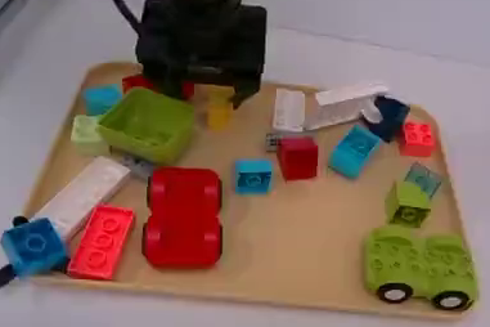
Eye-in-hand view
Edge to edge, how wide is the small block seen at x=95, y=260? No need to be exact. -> ~0.03 meters.
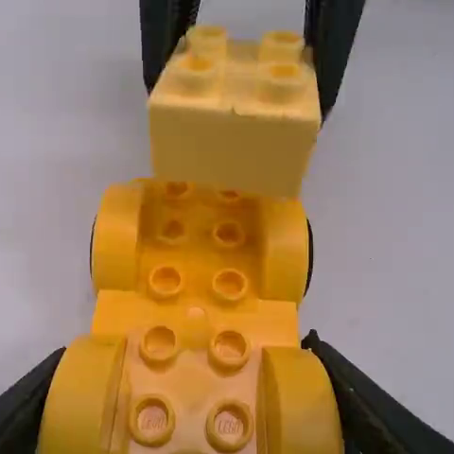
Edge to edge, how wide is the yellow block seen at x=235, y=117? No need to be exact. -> ~0.03 meters.
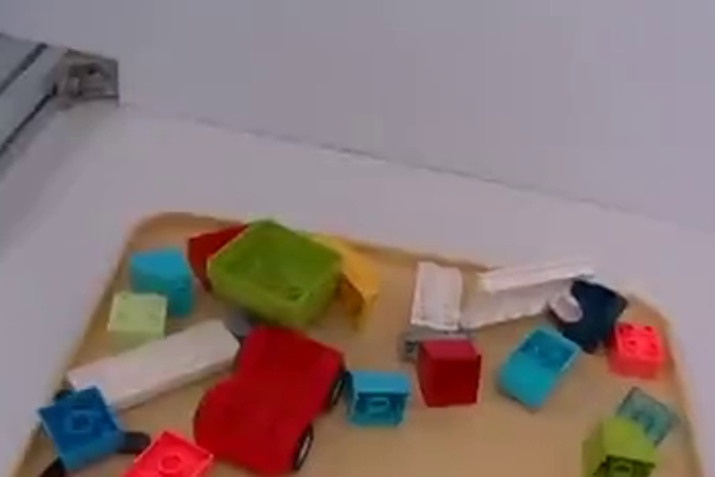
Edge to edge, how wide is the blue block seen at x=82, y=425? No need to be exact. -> ~0.03 meters.
